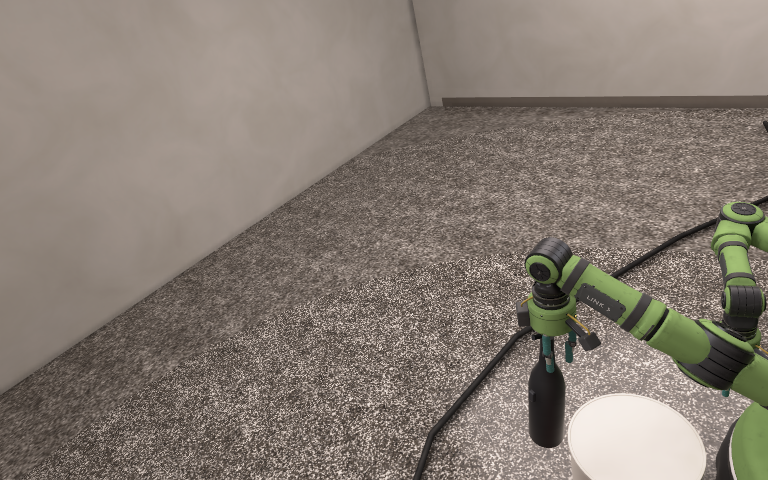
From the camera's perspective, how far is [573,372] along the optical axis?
5.474 feet

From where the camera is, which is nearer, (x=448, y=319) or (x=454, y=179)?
(x=448, y=319)

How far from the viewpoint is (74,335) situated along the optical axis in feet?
8.07

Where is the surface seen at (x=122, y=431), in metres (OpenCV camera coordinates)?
(-0.978, 0.716, 1.901)

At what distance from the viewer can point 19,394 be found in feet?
7.33

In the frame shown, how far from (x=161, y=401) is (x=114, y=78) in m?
1.51

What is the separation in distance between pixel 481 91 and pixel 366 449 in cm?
315.3

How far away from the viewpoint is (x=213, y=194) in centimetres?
292.0

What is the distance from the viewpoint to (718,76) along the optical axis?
3.02 meters

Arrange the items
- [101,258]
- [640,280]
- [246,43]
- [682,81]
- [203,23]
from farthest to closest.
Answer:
[682,81], [246,43], [203,23], [101,258], [640,280]

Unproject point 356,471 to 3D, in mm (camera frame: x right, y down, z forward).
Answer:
(-83, 700, 1537)

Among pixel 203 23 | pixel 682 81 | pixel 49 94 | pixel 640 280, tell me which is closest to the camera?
pixel 640 280

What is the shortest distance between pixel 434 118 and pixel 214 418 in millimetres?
2970

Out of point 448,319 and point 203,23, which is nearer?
point 448,319

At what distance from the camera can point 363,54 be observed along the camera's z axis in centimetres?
367.6

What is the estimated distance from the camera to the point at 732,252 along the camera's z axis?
113.6 centimetres

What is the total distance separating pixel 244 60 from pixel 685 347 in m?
2.78

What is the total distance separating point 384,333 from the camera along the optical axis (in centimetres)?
203.9

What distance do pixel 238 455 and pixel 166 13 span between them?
2127 millimetres

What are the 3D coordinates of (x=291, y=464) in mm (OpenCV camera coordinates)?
(-293, 711, 1610)

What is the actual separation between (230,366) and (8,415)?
97.2cm

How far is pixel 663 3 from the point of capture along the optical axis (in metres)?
2.99

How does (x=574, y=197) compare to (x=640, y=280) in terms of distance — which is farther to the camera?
(x=574, y=197)
